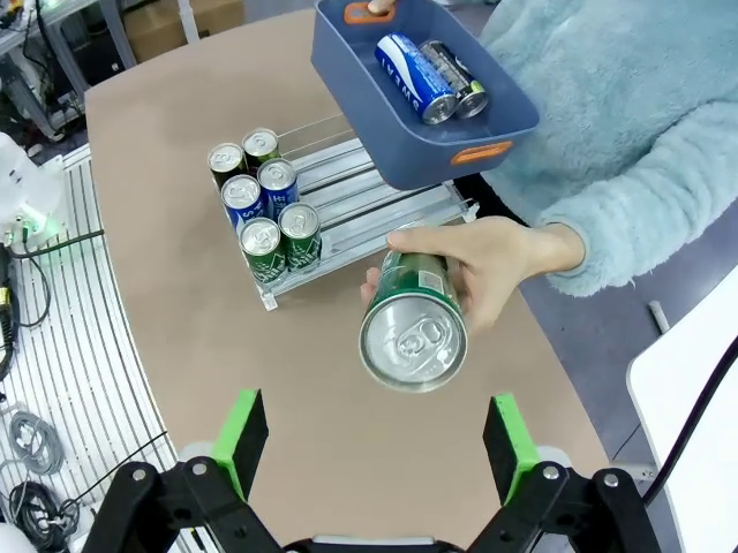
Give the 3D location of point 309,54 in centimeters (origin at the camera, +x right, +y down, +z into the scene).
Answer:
(-12.6, -50.4, 79.6)

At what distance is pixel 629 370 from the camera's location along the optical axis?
653 millimetres

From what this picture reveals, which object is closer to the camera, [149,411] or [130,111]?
[149,411]

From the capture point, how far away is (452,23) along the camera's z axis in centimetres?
48.0

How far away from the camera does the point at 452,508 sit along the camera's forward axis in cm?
54.0

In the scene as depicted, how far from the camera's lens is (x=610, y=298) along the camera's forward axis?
5.573ft

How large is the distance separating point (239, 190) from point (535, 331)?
50.2 centimetres

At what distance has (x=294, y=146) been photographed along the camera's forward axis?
0.71m

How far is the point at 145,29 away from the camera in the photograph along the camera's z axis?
1461 mm

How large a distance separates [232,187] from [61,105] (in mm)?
1800

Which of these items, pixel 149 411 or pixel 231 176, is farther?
pixel 149 411

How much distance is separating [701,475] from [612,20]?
84.9 cm

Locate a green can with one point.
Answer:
(414, 324)

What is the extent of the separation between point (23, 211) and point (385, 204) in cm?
78.3

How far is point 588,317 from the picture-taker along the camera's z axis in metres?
1.66

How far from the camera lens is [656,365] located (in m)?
0.65

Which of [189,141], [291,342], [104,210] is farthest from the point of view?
[189,141]

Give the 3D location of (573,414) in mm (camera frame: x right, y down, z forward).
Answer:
(338, 209, 602)
